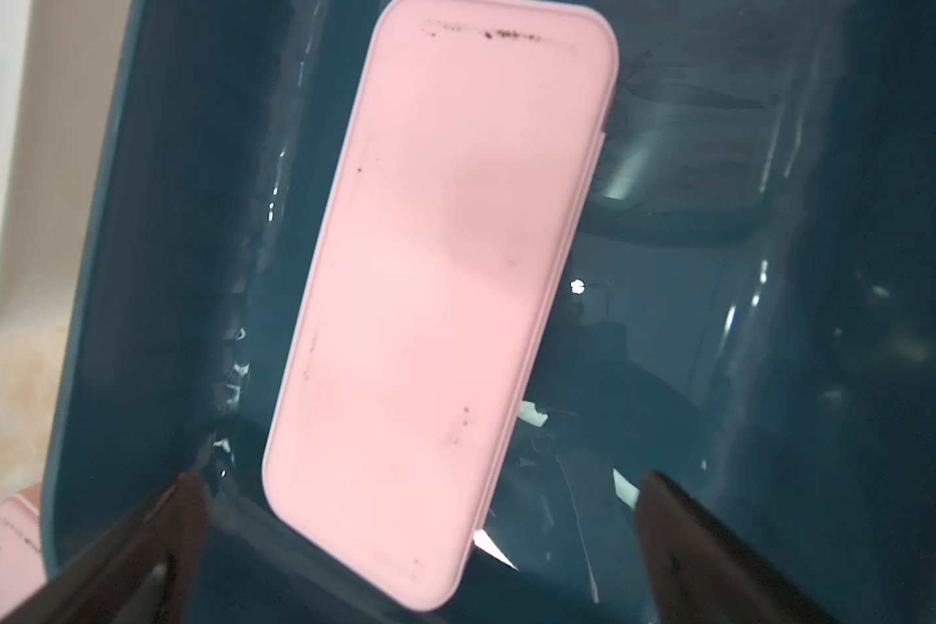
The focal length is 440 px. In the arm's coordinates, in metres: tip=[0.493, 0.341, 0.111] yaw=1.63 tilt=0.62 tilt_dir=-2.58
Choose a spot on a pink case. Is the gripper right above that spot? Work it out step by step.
Pink case: at (472, 143)
Spot straight below the gripper: (474, 433)
Offset right in the picture ≈ 0.001 m
Offset up in the picture ≈ 0.087 m
Picture right, in the arm's axes = (cos(yaw), sin(yaw)) = (cos(1.63), sin(1.63)) = (-0.059, 0.998)
Picture up, in the arm's axes = (-sin(yaw), cos(yaw)) = (-0.998, -0.059)
Move = offset right · picture right + offset up · picture up = 0.001 · (-0.059, 0.998) + 0.087 · (-0.998, -0.059) = (-0.087, -0.004) m
New position = tip + move = (0.493, 0.341) + (-0.087, -0.004) = (0.406, 0.337) m
Length of the move = √((-0.087)² + (-0.004)²) = 0.087 m
Lined up (within 0.02 m)? 0.087 ≥ 0.02, so no
